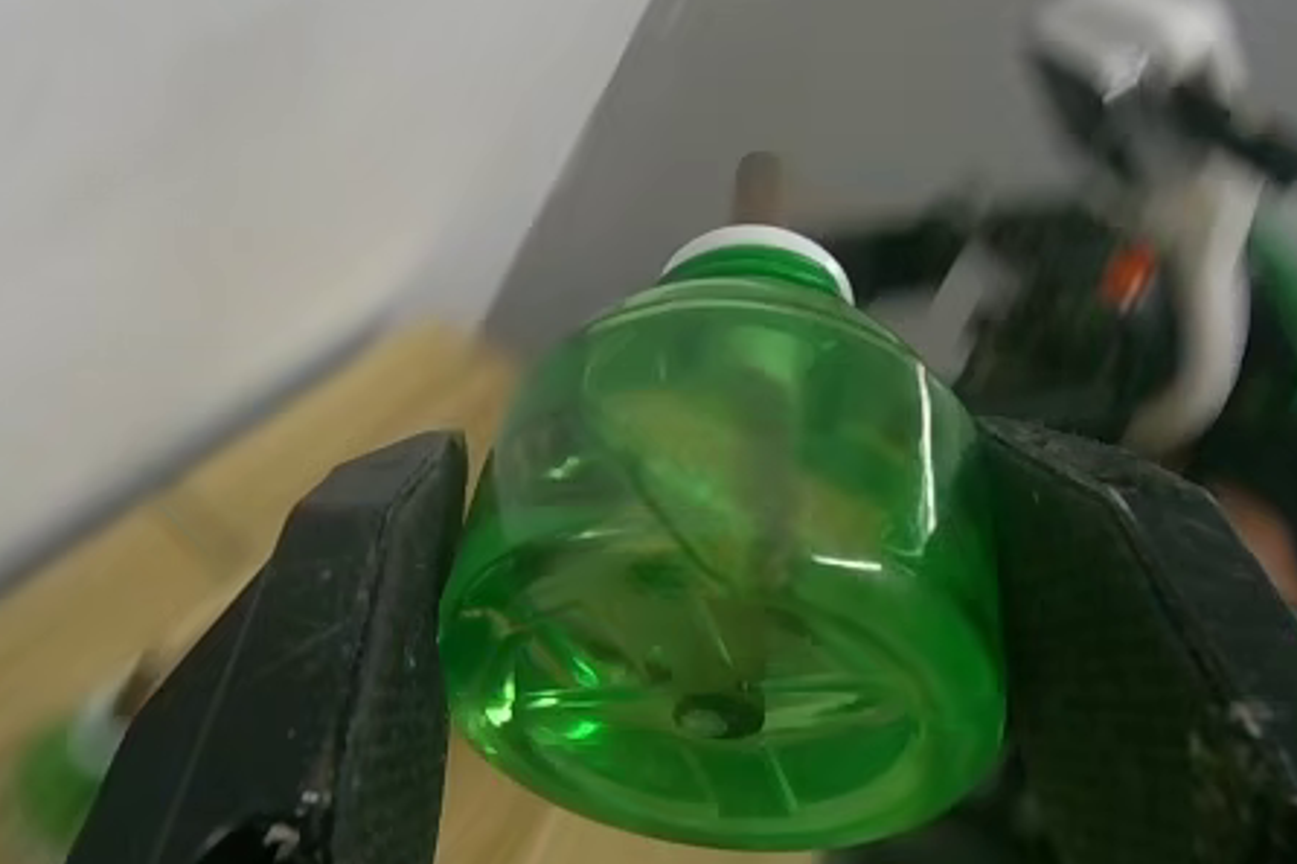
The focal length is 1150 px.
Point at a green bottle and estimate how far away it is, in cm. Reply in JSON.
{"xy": [719, 626], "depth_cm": 8.1}
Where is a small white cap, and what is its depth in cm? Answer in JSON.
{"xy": [783, 237], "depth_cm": 12.2}
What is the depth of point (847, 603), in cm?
7.8
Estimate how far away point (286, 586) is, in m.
0.073
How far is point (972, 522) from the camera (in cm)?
8.6
